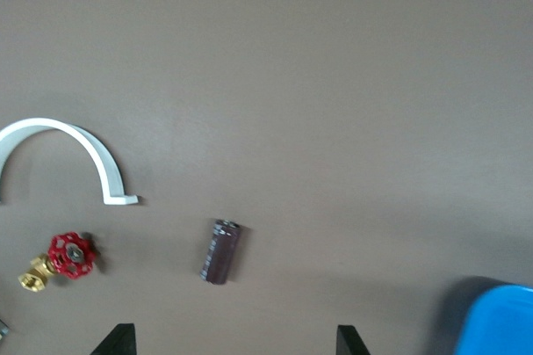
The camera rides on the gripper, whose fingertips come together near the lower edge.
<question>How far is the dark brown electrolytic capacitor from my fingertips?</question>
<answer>17.7cm.</answer>
